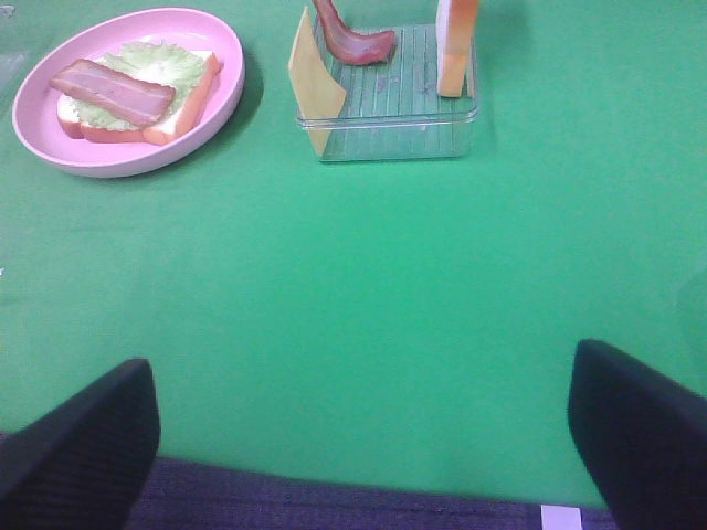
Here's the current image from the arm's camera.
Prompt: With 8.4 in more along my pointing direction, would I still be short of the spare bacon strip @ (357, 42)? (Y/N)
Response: Y.

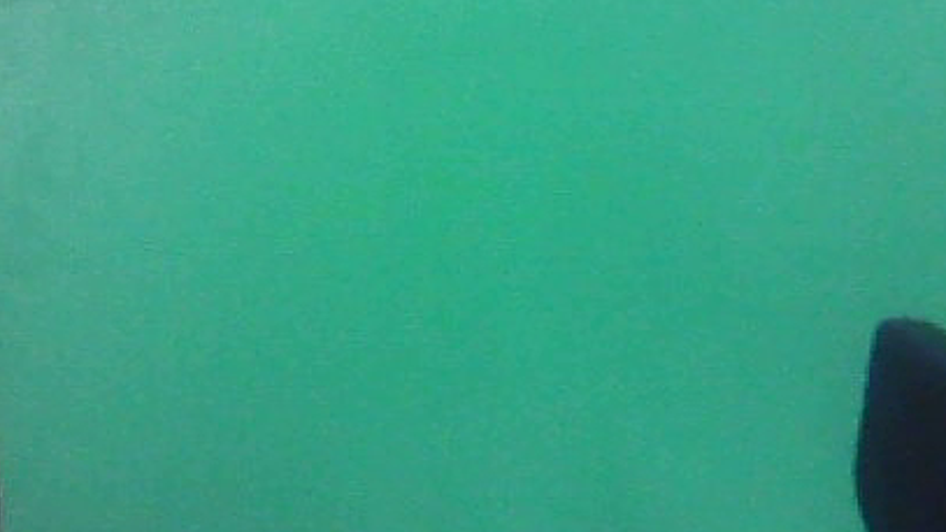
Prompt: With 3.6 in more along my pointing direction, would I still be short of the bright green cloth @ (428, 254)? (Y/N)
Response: Y.

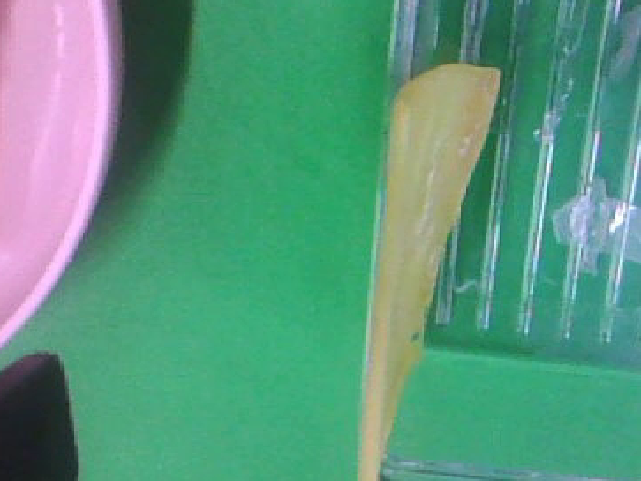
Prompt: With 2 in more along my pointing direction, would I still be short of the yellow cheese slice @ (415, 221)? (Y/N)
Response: Y.

